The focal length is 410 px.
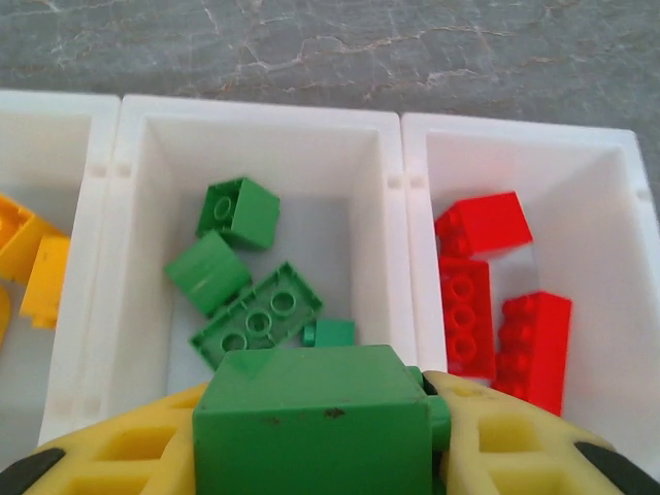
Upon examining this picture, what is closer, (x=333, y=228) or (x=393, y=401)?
(x=393, y=401)

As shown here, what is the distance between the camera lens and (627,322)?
0.631ft

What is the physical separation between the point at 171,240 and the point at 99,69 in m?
0.14

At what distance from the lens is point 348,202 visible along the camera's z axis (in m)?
0.24

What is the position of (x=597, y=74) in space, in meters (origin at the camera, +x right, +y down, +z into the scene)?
(0.212, -0.135, 0.312)

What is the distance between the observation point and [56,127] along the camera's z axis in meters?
0.17

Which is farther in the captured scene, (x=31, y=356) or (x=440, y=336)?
(x=31, y=356)

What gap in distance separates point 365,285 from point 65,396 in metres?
0.13

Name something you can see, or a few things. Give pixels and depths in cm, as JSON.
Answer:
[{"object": "green brick", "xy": [315, 413], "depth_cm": 5.9}]

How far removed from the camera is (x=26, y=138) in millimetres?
175

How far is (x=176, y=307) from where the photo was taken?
220 mm

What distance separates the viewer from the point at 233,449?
6.2 cm

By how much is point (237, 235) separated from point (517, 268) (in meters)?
0.17

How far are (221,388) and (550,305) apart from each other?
20.3 centimetres

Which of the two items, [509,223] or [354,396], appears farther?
[509,223]

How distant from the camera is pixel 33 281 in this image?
0.18m

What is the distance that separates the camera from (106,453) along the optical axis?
6.2 centimetres

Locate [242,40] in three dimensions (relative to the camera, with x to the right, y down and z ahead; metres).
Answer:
(-0.057, -0.144, 0.280)
